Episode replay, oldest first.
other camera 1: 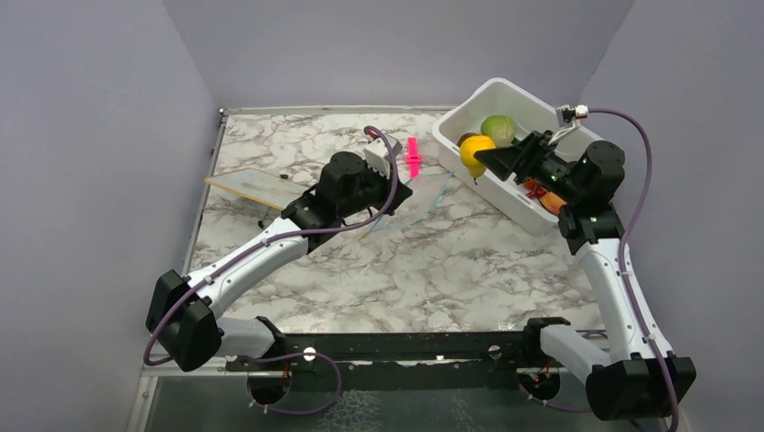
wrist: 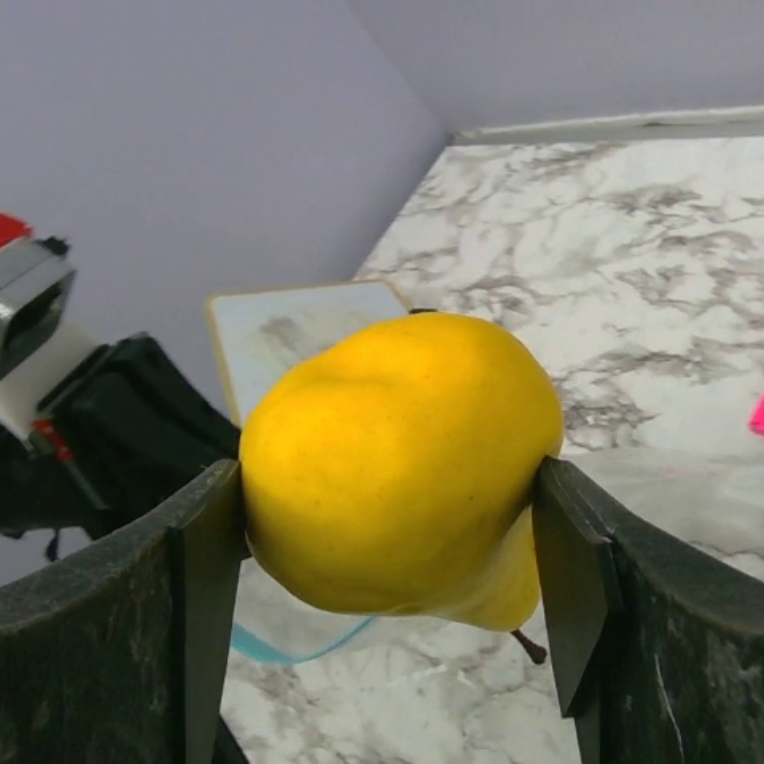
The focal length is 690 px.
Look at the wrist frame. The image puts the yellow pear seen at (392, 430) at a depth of 123 millimetres.
